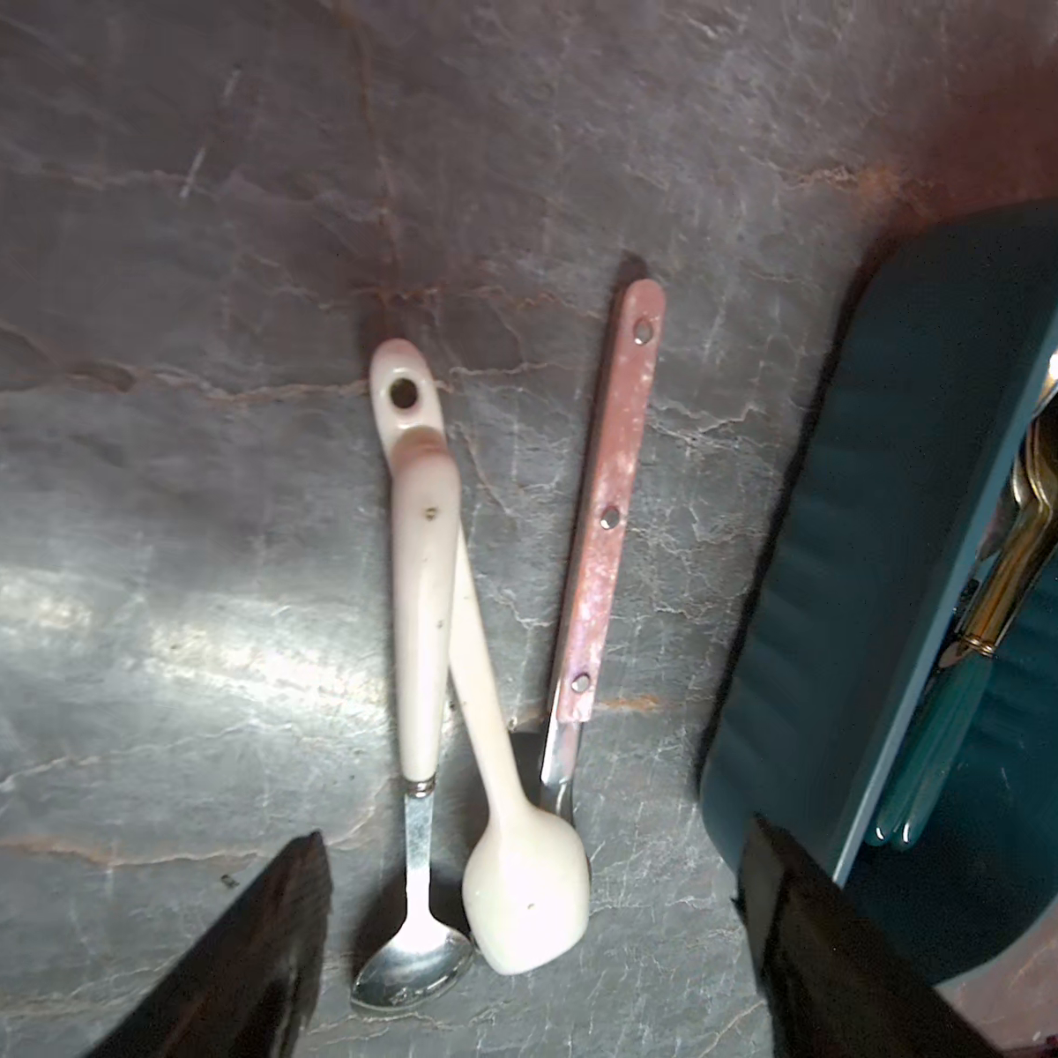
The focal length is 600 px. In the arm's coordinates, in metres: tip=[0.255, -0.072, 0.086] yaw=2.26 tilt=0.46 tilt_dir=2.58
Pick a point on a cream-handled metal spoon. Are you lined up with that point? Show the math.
Cream-handled metal spoon: at (422, 595)
Going straight down, the gripper lands at: (434, 668)
Offset right in the picture ≈ -0.002 m
Offset up in the picture ≈ 0.020 m
Picture right, in the arm's axes = (cos(yaw), sin(yaw)) = (cos(2.26), sin(2.26)) = (-0.636, 0.772)
Picture up, in the arm's axes = (-sin(yaw), cos(yaw)) = (-0.772, -0.636)
Move = offset right × picture right + offset up × picture up = -0.002 × (-0.636, 0.772) + 0.020 × (-0.772, -0.636) = (-0.014, -0.014) m
Goal = tip + move = (0.255, -0.072) + (-0.014, -0.014) = (0.241, -0.086) m
Length of the move = √((-0.014)² + (-0.014)²) = 0.01980 m
Lined up (within 0.02 m)? 0.01980 < 0.02, so yes
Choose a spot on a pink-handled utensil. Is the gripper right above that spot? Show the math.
Pink-handled utensil: at (605, 512)
Going straight down, the gripper lands at: (434, 668)
Offset right in the picture ≈ 0.050 m
Offset up in the picture ≈ 0.030 m
Picture right, in the arm's axes = (cos(yaw), sin(yaw)) = (cos(2.26), sin(2.26)) = (-0.636, 0.772)
Picture up, in the arm's axes = (-sin(yaw), cos(yaw)) = (-0.772, -0.636)
Move = offset right × picture right + offset up × picture up = 0.050 × (-0.636, 0.772) + 0.030 × (-0.772, -0.636) = (-0.055, 0.020) m
Goal = tip + move = (0.255, -0.072) + (-0.055, 0.020) = (0.200, -0.052) m
Length of the move = √((-0.055)² + 0.020²) = 0.059 m
Lined up (within 0.02 m)? 0.059 ≥ 0.02, so no
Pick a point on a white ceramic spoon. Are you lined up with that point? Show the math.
White ceramic spoon: at (522, 880)
Going straight down, the gripper lands at: (434, 668)
Offset right in the picture ≈ 0.018 m
Offset up in the picture ≈ -0.061 m
Picture right, in the arm's axes = (cos(yaw), sin(yaw)) = (cos(2.26), sin(2.26)) = (-0.636, 0.772)
Picture up, in the arm's axes = (-sin(yaw), cos(yaw)) = (-0.772, -0.636)
Move = offset right × picture right + offset up × picture up = 0.018 × (-0.636, 0.772) + (-0.061) × (-0.772, -0.636) = (0.036, 0.053) m
Goal = tip + move = (0.255, -0.072) + (0.036, 0.053) = (0.291, -0.019) m
Length of the move = √(0.036² + 0.053²) = 0.064 m
Lined up (within 0.02 m)? 0.064 ≥ 0.02, so no
